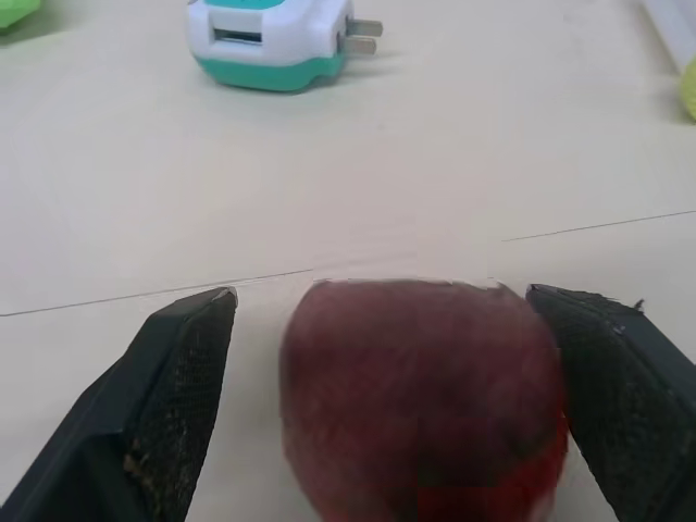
Query: Find the distance between the dark red apple-like fruit near (419, 404) and the camera. Report lengths in cm. No need to be exact.
Result: 7 cm.
Query: Find the distance between the point at (236, 24) and the camera. Report lengths in cm. No need to be exact.
Result: 17 cm.
Query: Find the distance between the point at (243, 76) and the camera. Report lengths in cm. No need to be exact.
Result: 18 cm.
Query: Find the distance between the point at (426, 380) and the camera. Report lengths in cm. No need to be exact.
Result: 7 cm.
Query: Find the distance between the point at (141, 339) and the camera. Report lengths in cm. No need to be exact.
Result: 7 cm.
Query: Find the distance between the point at (469, 469) and the camera. Report lengths in cm. No need to be exact.
Result: 7 cm.
Query: how far apart the point at (195, 298) and the dark red apple-like fruit near (419, 404)
Report lengths in cm. No need to be exact.
Result: 5 cm.
